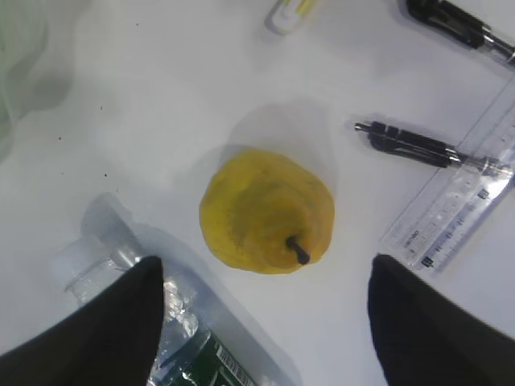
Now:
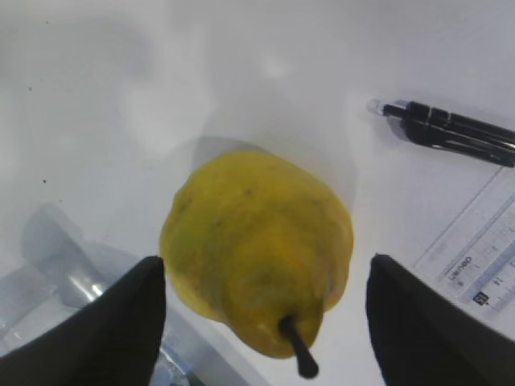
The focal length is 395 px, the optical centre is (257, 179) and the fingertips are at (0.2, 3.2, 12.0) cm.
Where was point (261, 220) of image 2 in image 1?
[274, 185]
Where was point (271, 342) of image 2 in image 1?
[281, 253]
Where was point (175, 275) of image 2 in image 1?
[213, 228]
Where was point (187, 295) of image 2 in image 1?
[221, 242]
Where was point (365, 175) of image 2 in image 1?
[343, 172]
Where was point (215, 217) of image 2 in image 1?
[243, 186]
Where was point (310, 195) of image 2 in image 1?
[305, 177]
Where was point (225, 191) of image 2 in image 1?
[249, 171]
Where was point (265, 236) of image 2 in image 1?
[277, 193]
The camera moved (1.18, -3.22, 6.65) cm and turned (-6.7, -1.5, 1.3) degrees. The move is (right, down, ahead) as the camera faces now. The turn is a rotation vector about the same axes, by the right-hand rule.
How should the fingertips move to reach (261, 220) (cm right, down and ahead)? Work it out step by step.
In image 1: (274, 185)
Lens distortion: small
Without the rotation = (274, 185) rotated by (6.7, 1.5, -1.3) degrees = (284, 138)
Shift in y = 138 - 220 = -82 px
Pixels from centre = 138 - 179 = -41 px
Depth = (focal length × move down - pixels from centre × move ahead) / shift = (395 × (-3.22) - (-41) × 6.65) / (-82) = (-1271.9 - (-272.65)) / (-82) = -999.25 / (-82) = 12.2 cm
Right of the camera = (x - centre x) × depth / focal length = (261 - 257) × 12.2 / 395 = 0.1 cm
Down from the camera = (y - centre y) × depth / focal length = (220 - 179) × 12.2 / 395 = 1.3 cm
From the fingertips = (right, down, depth) - fingertips = (0.1, 1.3, 12.2) - (0.2, 3.2, 12.0) = (-0.1, -1.9, 0.2) cm
Between the fingers? maybe
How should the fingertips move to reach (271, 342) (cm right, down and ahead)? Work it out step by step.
In image 1: (281, 253)
Lens distortion: small
Without the rotation = (281, 253) rotated by (6.7, 1.5, -1.3) degrees = (292, 205)
Shift in y = 205 - 342 = -137 px
Pixels from centre = 205 - 179 = 26 px
Depth = (focal length × move down - pixels from centre × move ahead) / shift = (395 × (-3.22) - 26 × 6.65) / (-137) = (-1271.9 - 172.9) / (-137) = -1444.8 / (-137) = 10.5 cm
Right of the camera = (x - centre x) × depth / focal length = (271 - 257) × 10.5 / 395 = 0.4 cm
Down from the camera = (y - centre y) × depth / focal length = (342 - 179) × 10.5 / 395 = 4.3 cm
From the fingertips = (right, down, depth) - fingertips = (0.4, 4.3, 10.5) - (0.2, 3.2, 12.0) = (0.2, 1.1, -1.5) cm
Between the fingers? yes
